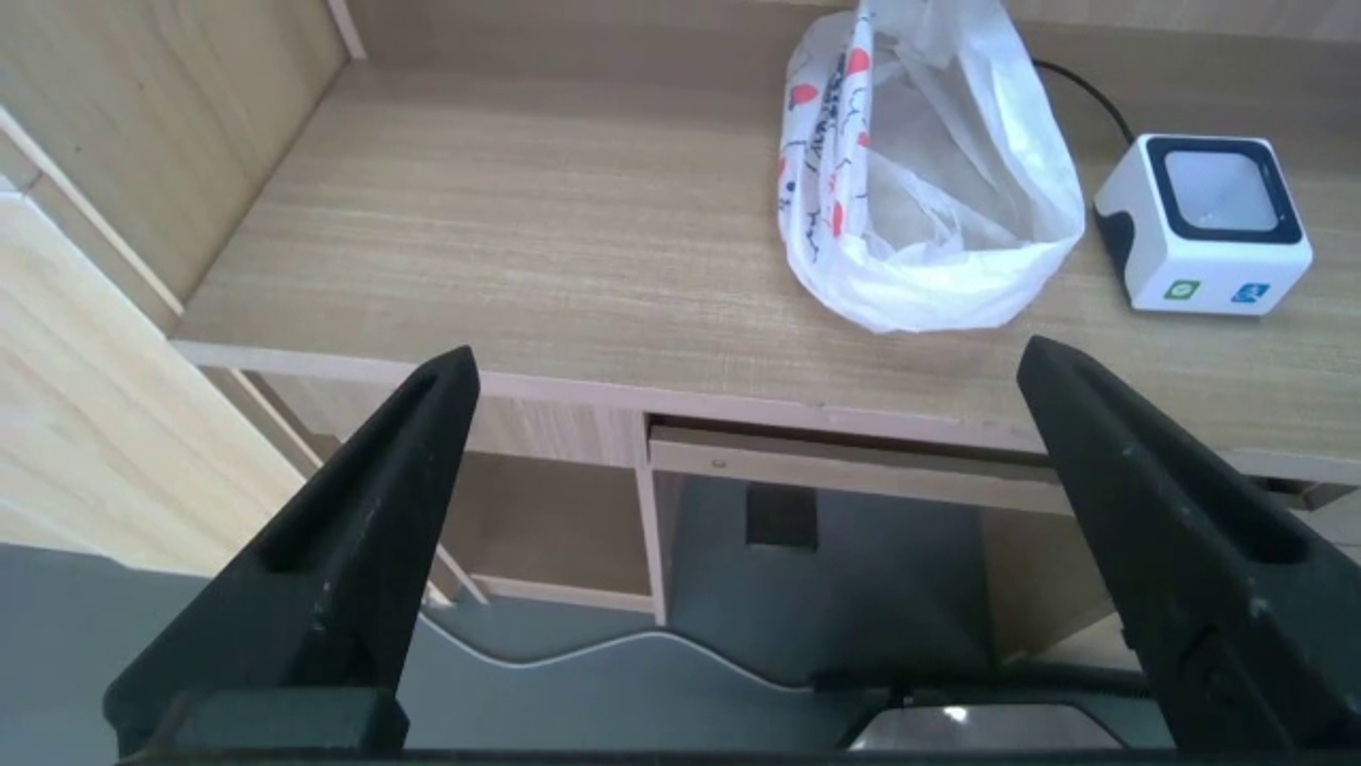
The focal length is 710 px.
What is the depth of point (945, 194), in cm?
53.2
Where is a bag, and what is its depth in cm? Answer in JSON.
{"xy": [915, 173], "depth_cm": 54.5}
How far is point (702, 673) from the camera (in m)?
1.03
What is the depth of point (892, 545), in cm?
113.2
